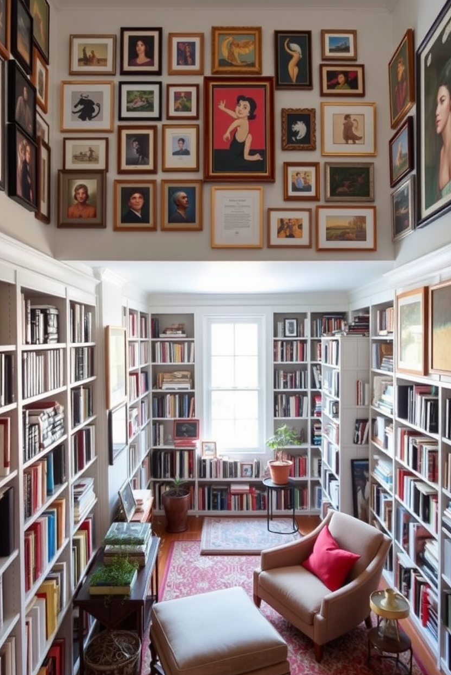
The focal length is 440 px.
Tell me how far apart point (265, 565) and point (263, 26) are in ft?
11.4

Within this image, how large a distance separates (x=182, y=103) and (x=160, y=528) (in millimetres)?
3828

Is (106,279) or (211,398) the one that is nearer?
(106,279)

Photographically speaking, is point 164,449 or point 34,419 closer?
point 34,419

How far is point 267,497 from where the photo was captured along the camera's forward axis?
4765mm

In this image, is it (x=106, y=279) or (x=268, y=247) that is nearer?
(x=268, y=247)

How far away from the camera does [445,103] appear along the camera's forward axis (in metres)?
2.07

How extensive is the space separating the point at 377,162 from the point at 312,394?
2853 millimetres

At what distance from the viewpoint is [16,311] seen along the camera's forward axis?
1820mm

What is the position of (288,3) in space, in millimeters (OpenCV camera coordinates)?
(378, -1979, 2664)

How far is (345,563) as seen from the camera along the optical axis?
2765 mm

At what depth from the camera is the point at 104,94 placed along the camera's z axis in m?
2.64

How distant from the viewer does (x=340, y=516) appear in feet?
10.3

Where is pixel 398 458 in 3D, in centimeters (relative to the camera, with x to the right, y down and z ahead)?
(120, 84, 300)

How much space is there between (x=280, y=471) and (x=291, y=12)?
3693 millimetres

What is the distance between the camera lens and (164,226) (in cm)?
259

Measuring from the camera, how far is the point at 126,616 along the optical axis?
2.29 meters

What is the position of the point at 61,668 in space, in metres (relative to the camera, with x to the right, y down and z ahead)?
(-0.86, 1.74, 2.27)

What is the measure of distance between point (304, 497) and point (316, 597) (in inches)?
85.6

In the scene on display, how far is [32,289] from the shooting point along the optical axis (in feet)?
6.63

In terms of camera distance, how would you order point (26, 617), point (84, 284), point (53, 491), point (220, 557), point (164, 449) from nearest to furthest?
point (26, 617)
point (53, 491)
point (84, 284)
point (220, 557)
point (164, 449)

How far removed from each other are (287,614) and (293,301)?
9.99 feet

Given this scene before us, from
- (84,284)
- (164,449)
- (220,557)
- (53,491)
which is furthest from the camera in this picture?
(164,449)
